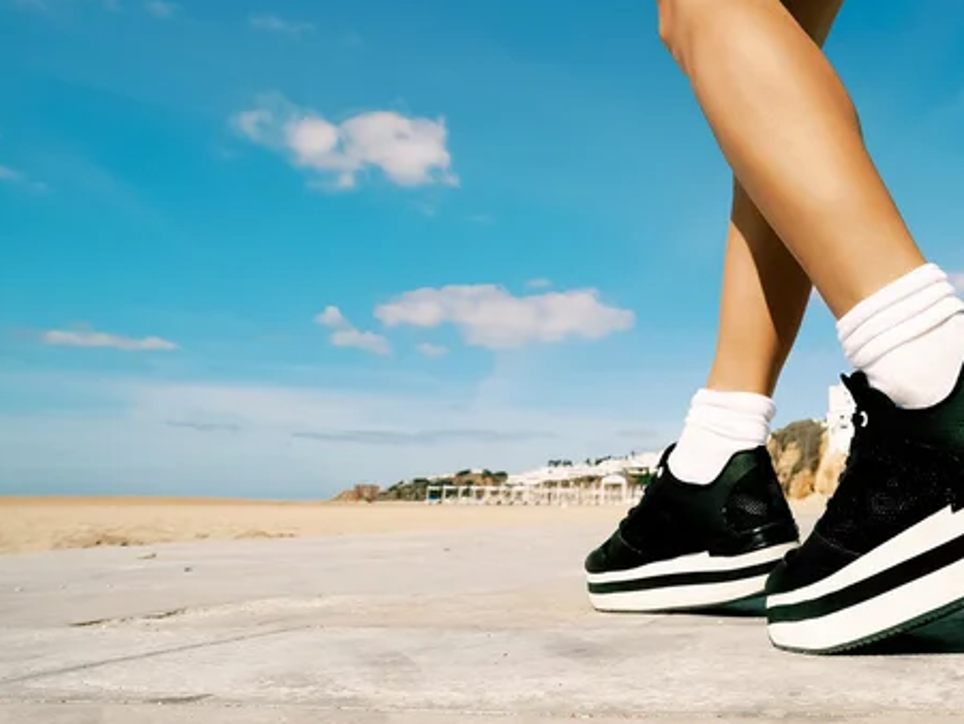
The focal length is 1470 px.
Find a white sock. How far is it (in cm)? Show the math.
Position in the image: (911, 337)
Edge pixels: (887, 395), (937, 266)
Apparent size = √((937 − 887)² + (395 − 266)²) = 138 px
Physical size ≈ 8.6 cm
Distance from the camera = focal length × physical size / apparent size = 1470 × 8.6 / 138 = 91.6 cm
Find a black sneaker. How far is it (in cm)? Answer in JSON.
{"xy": [939, 510], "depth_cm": 89.2}
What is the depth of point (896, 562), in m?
0.896
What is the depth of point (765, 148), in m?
0.991
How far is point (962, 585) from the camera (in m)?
0.876
